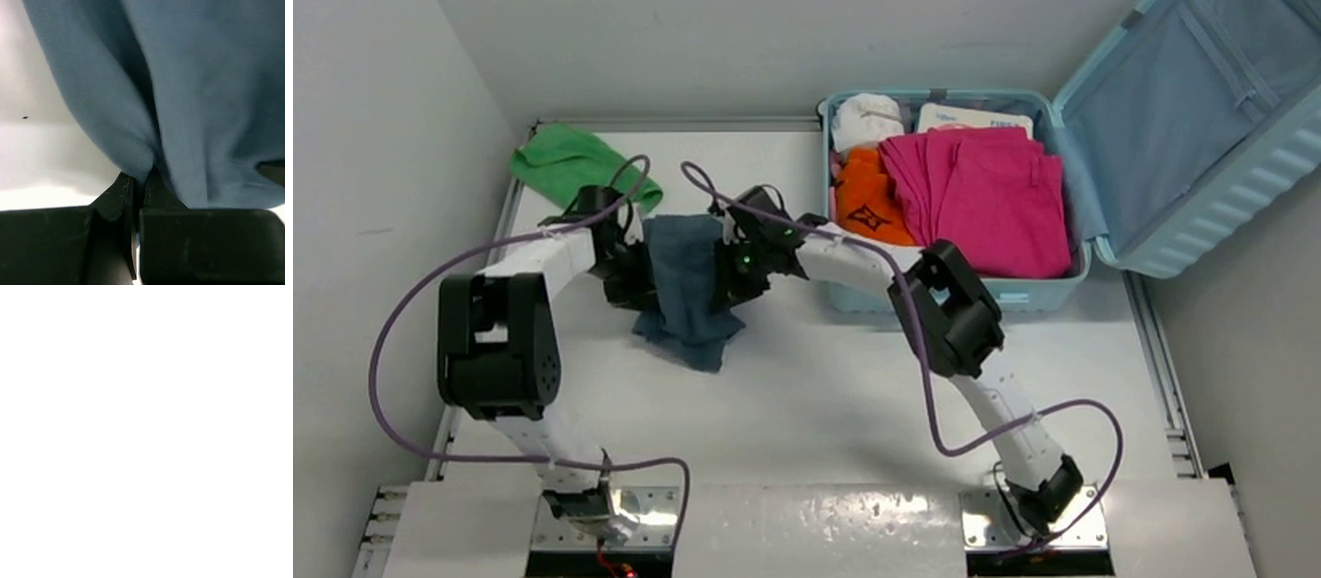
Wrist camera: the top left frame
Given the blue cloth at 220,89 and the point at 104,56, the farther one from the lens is the blue cloth at 220,89.
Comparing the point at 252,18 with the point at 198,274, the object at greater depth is the point at 252,18.
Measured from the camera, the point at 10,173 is one hundred eighty millimetres away.
